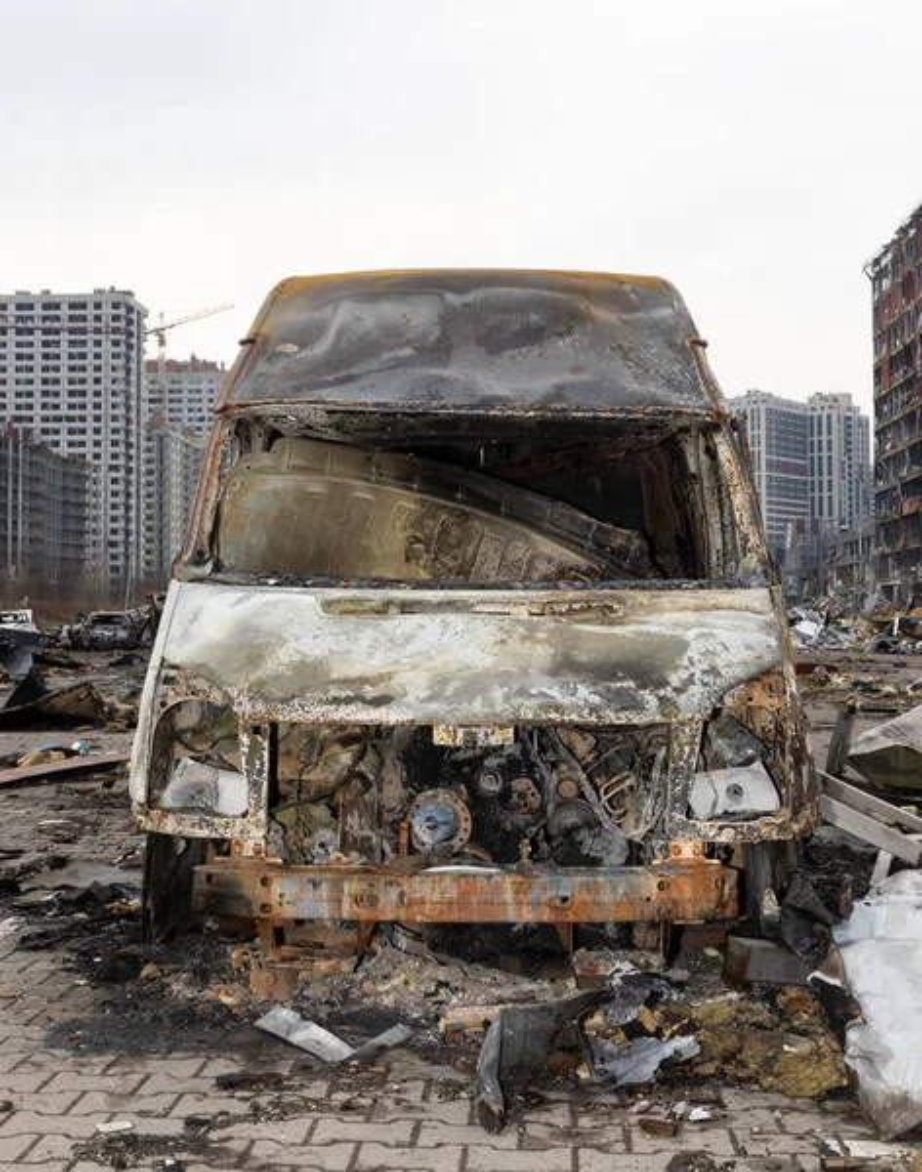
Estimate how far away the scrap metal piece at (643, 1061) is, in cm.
353.5
